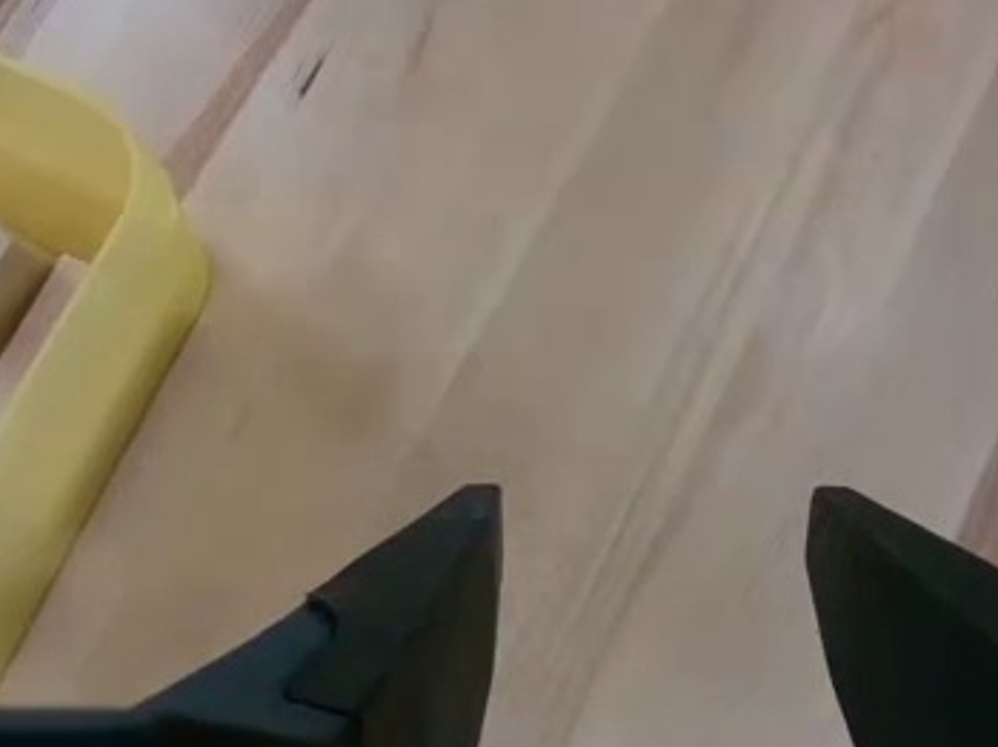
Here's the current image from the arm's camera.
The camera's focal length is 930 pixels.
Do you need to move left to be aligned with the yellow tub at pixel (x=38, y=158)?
yes
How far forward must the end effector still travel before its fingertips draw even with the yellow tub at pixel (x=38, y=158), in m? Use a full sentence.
Projected onto the approach axis, the distance from the fingertips to the yellow tub at pixel (x=38, y=158) comes to 0.147 meters.
